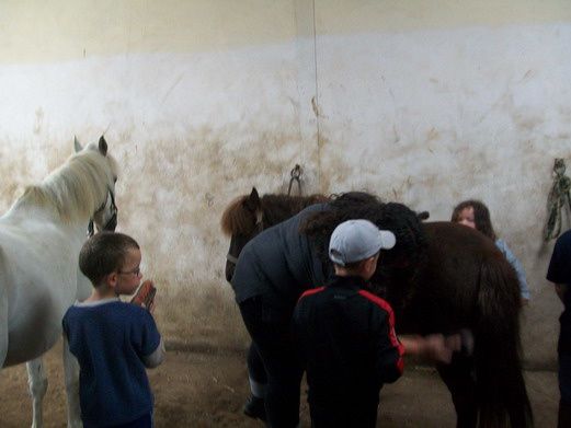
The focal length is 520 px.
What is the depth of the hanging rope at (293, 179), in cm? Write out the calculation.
Edge pixels: (298, 163), (298, 194)
Physical span ≈ 21.5 cm
Span in pixels = 194 - 163 = 31 px
Distance = focal length × physical span / span in pixels = 520 × 21.5 / 31 = 360.6 cm
